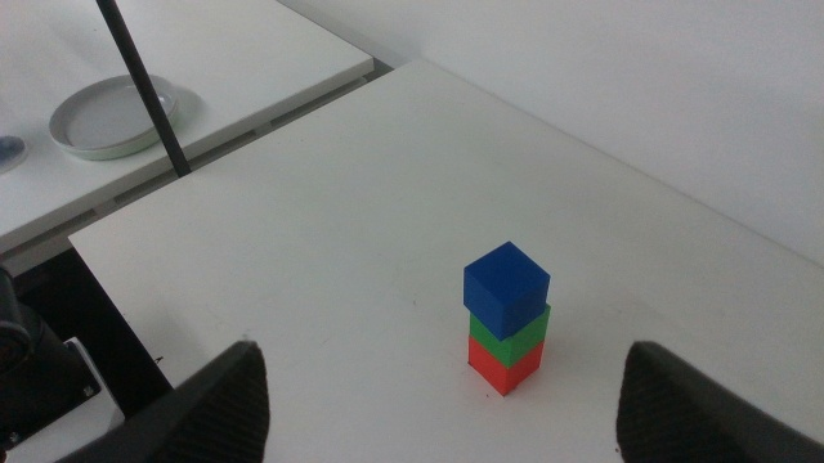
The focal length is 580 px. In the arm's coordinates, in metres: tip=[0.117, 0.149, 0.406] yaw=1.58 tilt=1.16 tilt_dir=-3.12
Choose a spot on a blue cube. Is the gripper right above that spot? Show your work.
Blue cube: pixel (505, 278)
Going straight down, the gripper lands: below the image
Gap right in the image ≈ 0.058 m
Gap up in the image ≈ 0.244 m
Image right, in the arm's axes = (cos(yaw), sin(yaw)) = (cos(1.58), sin(1.58)) = (-0.009, 1.000)
Image up, in the arm's axes = (-sin(yaw), cos(yaw)) = (-1.000, -0.009)
Move = gap right · image right + gap up · image up = 0.058 · (-0.009, 1.000) + 0.244 · (-1.000, -0.009) = (-0.245, 0.056) m
Target = tip + move = (0.117, 0.149) + (-0.245, 0.056) = (-0.128, 0.205) m
Distance to move = √((-0.245)² + 0.056²) = 0.251 m
Lined up (within 0.02 m)? 0.251 ≥ 0.02, so no
